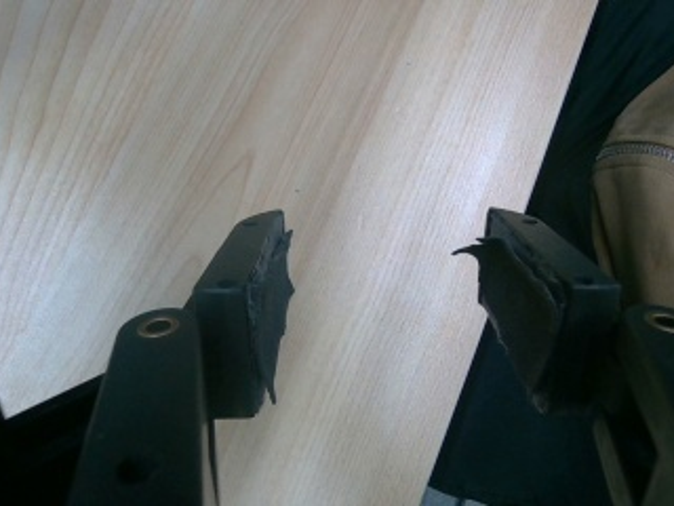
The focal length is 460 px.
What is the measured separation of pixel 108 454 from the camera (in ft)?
0.17

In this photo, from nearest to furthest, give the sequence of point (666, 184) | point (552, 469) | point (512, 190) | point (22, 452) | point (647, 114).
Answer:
point (22, 452) < point (512, 190) < point (666, 184) < point (647, 114) < point (552, 469)

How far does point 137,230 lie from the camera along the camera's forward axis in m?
0.19

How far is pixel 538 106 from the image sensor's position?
222 millimetres

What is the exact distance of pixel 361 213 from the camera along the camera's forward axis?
0.667ft

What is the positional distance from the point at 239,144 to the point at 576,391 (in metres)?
0.16

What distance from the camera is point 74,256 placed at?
0.19 m

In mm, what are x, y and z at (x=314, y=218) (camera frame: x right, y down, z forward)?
(-9, -15, 200)

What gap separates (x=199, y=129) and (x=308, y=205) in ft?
0.19

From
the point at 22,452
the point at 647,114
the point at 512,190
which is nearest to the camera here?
the point at 22,452

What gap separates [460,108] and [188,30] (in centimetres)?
12.8

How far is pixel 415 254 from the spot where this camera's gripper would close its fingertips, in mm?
95

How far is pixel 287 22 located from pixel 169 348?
0.18m

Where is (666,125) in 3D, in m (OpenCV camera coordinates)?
(0.197, -0.076, 0.264)

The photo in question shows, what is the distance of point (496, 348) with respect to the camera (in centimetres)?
29.5

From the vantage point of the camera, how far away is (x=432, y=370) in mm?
199

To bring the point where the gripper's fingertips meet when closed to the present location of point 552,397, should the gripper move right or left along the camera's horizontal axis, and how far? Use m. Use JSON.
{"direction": "right", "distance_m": 0.025}

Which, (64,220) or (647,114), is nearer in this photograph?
(64,220)

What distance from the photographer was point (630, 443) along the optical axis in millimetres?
68

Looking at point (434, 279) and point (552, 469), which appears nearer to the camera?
point (434, 279)

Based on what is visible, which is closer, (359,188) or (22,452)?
(22,452)

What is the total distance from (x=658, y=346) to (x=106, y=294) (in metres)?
0.19

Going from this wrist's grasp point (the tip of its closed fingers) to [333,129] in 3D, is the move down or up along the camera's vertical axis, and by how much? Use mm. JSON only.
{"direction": "up", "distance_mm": 58}

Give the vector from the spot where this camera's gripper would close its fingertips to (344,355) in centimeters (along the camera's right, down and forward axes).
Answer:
(-1.1, 4.2, 8.4)

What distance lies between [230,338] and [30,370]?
0.479 feet

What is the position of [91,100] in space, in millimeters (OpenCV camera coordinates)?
(-103, -64, 195)

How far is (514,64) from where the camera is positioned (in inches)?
8.78
